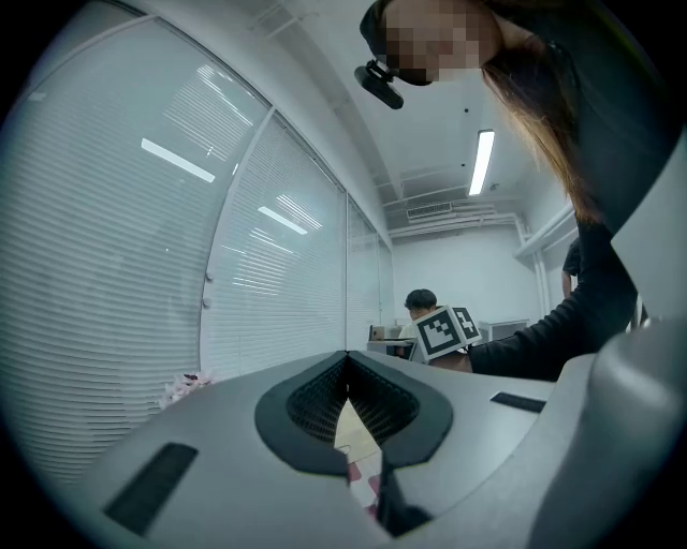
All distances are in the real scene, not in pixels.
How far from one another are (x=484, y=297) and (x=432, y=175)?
105.75 inches

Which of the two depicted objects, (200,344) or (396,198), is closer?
(200,344)

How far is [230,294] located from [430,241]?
3.928 meters

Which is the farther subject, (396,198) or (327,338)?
(396,198)

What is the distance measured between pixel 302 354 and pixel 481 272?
3803 mm

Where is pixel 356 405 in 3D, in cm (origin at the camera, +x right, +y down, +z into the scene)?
(0.8, 8.7, 9.0)

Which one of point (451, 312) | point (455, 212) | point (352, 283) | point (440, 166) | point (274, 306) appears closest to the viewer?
point (451, 312)

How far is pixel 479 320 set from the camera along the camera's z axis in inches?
106.92

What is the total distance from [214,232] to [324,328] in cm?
88.7

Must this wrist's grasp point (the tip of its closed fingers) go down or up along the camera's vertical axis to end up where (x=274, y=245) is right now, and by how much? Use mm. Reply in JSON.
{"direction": "up", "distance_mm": 209}

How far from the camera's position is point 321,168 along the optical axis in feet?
4.271

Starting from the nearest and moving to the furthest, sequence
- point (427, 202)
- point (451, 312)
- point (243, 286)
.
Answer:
point (451, 312)
point (243, 286)
point (427, 202)

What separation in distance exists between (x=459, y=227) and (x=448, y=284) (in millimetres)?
1279

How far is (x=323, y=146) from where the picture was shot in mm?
1309

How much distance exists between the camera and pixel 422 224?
3.183 meters

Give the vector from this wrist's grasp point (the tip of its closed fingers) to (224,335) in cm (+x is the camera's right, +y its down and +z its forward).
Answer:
(-47.9, 18.6, 42.2)

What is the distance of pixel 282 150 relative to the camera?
880 millimetres

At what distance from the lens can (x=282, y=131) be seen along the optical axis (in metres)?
0.876

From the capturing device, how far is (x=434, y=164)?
2.284 m

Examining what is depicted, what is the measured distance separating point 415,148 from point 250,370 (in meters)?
3.191

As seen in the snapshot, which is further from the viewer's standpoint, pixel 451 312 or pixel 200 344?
pixel 200 344

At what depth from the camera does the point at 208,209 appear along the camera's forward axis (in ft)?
1.649

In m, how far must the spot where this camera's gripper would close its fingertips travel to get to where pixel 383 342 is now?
0.201

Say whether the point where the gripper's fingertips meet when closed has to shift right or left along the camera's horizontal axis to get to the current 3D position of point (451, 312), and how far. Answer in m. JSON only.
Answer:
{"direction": "right", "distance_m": 0.150}

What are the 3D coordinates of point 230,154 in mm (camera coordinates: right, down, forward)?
(-535, -561, 561)

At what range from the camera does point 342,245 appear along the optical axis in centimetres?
149.9

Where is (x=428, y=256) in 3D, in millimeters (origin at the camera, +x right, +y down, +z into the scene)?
(1914, -403, 3443)
